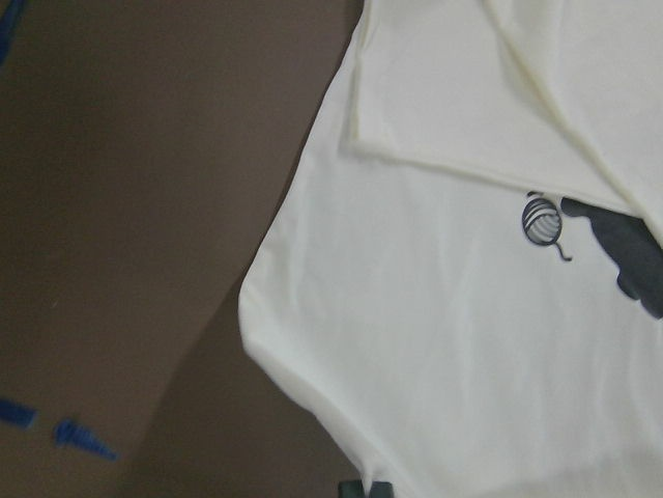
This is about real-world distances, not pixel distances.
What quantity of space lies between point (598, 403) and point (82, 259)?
0.33 m

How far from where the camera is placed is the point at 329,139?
28.0 centimetres

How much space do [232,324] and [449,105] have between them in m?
0.18

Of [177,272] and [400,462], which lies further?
[400,462]

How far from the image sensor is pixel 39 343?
0.805 ft

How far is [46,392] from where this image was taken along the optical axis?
0.808 feet

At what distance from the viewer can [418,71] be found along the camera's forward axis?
11.47 inches

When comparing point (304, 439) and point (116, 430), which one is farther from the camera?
point (304, 439)

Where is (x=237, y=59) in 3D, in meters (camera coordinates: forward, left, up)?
(0.267, 0.052, 0.106)

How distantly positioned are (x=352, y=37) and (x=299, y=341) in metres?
0.18

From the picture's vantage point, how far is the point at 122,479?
0.26 m

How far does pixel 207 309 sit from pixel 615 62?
0.31 meters

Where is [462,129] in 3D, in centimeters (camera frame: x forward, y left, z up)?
(30.0, -8.1, 7.6)

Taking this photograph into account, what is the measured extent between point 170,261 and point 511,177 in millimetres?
214

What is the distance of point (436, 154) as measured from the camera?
0.971 feet

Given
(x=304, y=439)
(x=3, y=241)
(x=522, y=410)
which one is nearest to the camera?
(x=3, y=241)

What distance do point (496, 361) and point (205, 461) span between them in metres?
0.18

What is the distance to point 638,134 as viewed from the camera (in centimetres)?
33.1

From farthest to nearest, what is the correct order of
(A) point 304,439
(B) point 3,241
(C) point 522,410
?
(C) point 522,410 > (A) point 304,439 > (B) point 3,241

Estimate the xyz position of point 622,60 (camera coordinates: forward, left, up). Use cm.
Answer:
(32.7, -19.8, 13.0)

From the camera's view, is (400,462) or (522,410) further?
(522,410)

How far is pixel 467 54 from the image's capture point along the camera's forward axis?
300 mm

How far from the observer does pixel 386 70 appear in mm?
286
